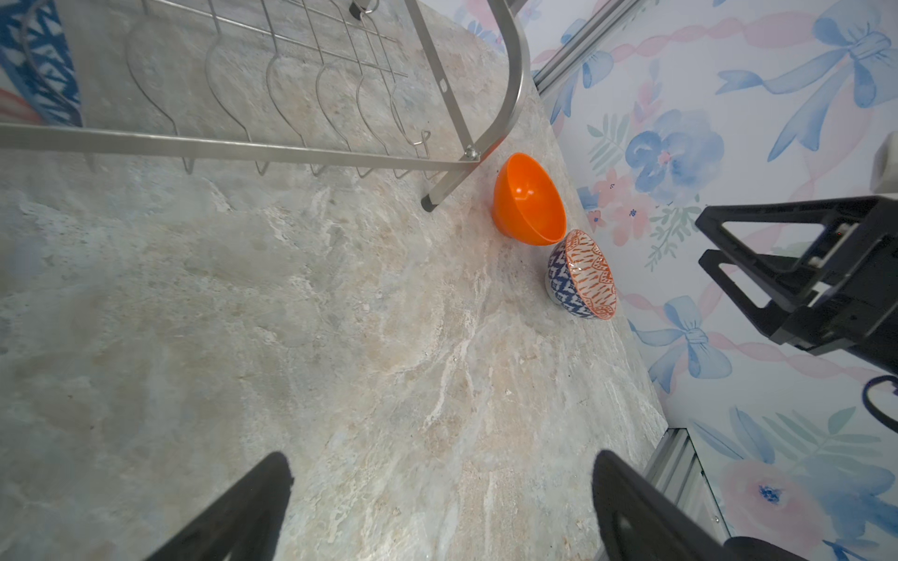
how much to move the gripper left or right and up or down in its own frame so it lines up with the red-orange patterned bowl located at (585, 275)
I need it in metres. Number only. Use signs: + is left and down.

[-0.211, 0.107]

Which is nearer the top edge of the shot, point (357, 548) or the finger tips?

the finger tips

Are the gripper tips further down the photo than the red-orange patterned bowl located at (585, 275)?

yes

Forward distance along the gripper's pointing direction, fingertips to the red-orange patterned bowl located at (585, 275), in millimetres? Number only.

356

